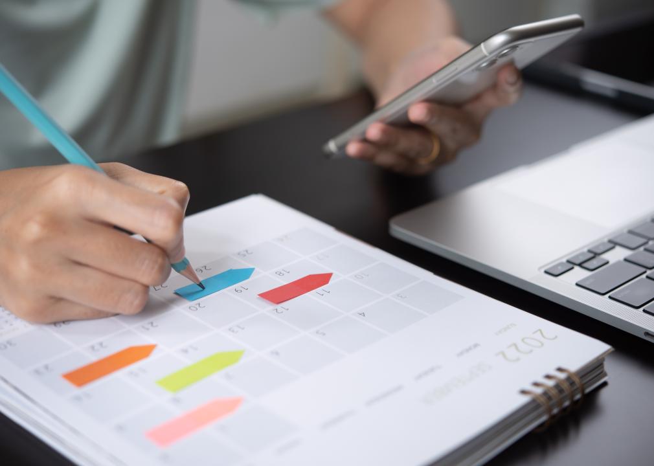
what is distance between the spot at (x=210, y=154) and the silver smartphone at pixel (x=468, y=73)
Around 20.1 centimetres.

How far away does the yellow-green arrow sticky note at pixel (x=199, y=371) sit from the point where this was shot?
Roughly 50.1 centimetres.

Depth order question: does the spot at (x=365, y=375) come after the silver smartphone at pixel (x=468, y=73) going away from the camera? (Y/N)
N.

Find the real distance, not the image one, between the spot at (x=22, y=351) and the orange arrow sticky note at pixel (x=108, y=364).
roughly 4.2 centimetres

Distance of the blue arrow sticky note at pixel (x=214, y=283) relative to the yellow-green arrow sticky note at pixel (x=199, y=371)?
I get 7.7 centimetres.

Which one is less deep in the scene, the spot at (x=210, y=154) or the blue arrow sticky note at pixel (x=214, y=283)?
Pretty sure it's the blue arrow sticky note at pixel (x=214, y=283).

For the log: distance between the red arrow sticky note at pixel (x=296, y=287) and the spot at (x=364, y=296)?
The distance is about 3.4 centimetres.

The red arrow sticky note at pixel (x=296, y=287) — depth?
Roughly 56.8 centimetres.

